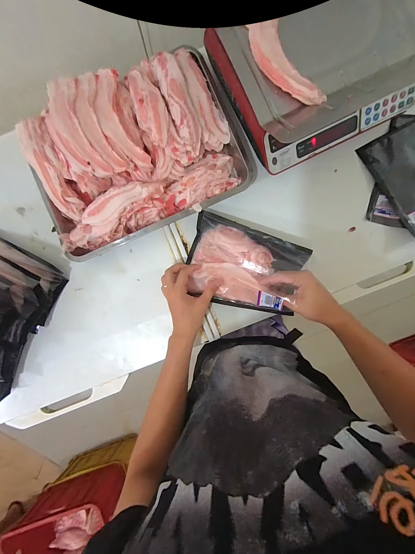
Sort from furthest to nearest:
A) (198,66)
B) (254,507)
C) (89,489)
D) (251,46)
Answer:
1. (89,489)
2. (198,66)
3. (251,46)
4. (254,507)

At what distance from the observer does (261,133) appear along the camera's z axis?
1.392 feet

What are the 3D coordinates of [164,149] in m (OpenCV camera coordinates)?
(-0.089, -0.264, 0.458)

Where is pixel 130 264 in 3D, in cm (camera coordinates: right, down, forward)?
(-17.8, -3.0, 51.1)

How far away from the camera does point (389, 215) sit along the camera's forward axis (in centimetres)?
48.0

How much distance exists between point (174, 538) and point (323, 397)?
239 millimetres

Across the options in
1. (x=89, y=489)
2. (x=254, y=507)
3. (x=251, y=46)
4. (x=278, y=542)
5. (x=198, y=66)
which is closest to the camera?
(x=278, y=542)

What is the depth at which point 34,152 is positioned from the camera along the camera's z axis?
0.445 m

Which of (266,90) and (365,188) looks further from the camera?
(365,188)

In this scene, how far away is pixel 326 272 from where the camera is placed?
1.646 ft

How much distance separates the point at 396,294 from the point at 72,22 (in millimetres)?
2012

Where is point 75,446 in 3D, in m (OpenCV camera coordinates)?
(-0.887, 1.134, 1.479)

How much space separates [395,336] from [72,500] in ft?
7.164

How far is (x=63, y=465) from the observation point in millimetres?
1462

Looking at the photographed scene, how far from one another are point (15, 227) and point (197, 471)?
0.616m

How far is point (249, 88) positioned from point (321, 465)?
1.809 ft

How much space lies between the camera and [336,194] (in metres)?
0.502

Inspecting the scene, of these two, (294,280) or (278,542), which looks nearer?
(278,542)

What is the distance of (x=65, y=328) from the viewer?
51.1 centimetres

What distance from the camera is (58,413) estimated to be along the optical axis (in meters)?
0.528

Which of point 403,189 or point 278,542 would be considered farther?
point 403,189

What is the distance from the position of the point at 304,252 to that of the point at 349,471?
1.138 feet

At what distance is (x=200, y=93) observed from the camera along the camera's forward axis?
457mm
